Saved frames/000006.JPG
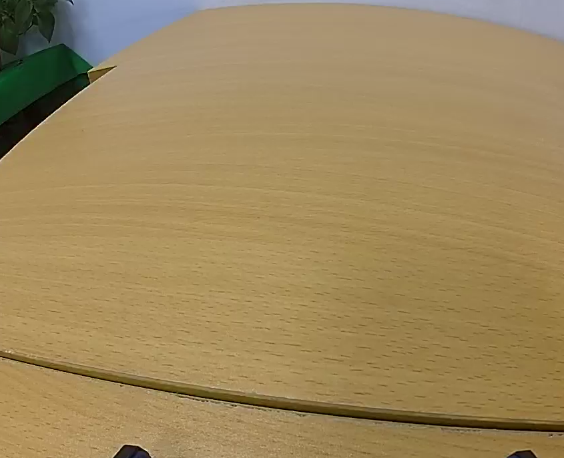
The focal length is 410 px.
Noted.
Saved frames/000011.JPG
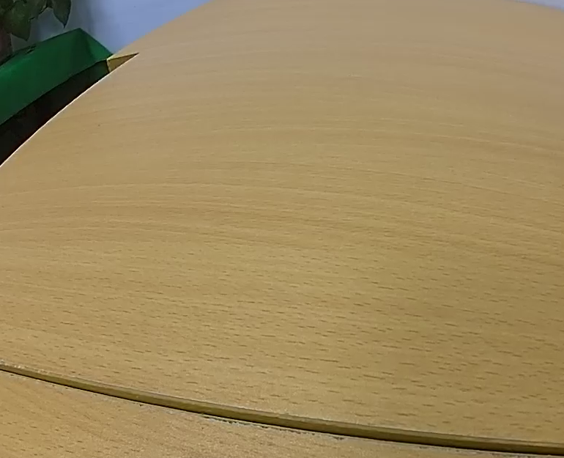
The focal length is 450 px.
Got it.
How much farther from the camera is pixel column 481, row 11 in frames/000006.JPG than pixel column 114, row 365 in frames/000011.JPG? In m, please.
0.502
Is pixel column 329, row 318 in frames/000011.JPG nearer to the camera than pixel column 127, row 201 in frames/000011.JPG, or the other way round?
pixel column 329, row 318 in frames/000011.JPG
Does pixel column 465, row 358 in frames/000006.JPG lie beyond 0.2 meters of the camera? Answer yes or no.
No
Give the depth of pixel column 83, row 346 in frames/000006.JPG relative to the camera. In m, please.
0.136
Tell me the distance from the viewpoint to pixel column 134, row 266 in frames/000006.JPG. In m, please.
0.165
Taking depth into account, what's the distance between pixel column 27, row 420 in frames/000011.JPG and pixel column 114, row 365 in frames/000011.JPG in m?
0.038
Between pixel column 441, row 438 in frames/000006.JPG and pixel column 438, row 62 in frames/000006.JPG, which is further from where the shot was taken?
pixel column 438, row 62 in frames/000006.JPG
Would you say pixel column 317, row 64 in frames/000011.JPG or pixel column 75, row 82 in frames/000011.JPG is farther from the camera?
pixel column 75, row 82 in frames/000011.JPG
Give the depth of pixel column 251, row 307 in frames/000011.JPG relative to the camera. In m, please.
0.146
